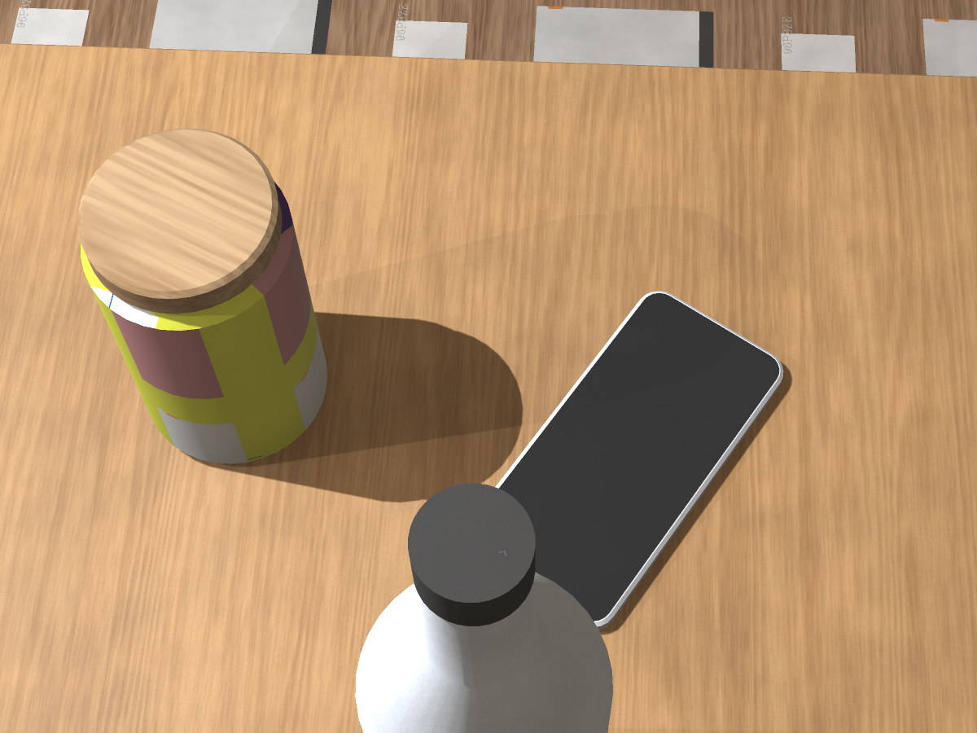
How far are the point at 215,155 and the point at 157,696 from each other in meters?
0.223

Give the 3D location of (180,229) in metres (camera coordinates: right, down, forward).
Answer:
(-0.112, -0.050, 0.623)

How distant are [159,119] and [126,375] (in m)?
0.139

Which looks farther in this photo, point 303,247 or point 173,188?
point 303,247

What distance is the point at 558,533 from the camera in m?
0.714

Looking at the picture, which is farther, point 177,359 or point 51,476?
point 51,476

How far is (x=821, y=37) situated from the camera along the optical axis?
63.32 inches

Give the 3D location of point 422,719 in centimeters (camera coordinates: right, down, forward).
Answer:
(-1.8, 9.7, 46.8)

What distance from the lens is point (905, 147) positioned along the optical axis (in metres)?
0.807

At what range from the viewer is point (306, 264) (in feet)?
2.579

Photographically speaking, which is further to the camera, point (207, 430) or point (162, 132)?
point (207, 430)

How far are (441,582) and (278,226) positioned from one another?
0.865ft

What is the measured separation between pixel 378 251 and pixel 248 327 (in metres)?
0.157

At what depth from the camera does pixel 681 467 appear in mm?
726

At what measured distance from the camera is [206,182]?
632 mm

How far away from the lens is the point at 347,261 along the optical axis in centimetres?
78.6

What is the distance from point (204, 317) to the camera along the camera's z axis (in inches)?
24.66

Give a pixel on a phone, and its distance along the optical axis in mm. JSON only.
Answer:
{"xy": [637, 447], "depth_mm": 731}
